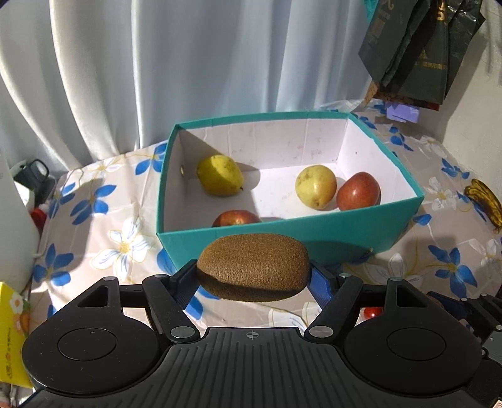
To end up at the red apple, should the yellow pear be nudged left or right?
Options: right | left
right
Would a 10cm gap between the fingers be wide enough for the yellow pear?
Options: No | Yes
Yes
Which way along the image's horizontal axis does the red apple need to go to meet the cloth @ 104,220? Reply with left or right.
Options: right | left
left
